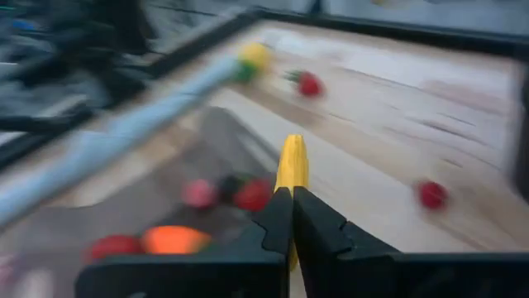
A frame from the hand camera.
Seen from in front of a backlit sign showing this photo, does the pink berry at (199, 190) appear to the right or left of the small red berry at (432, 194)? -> left
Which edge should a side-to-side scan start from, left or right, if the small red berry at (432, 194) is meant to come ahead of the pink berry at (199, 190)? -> right
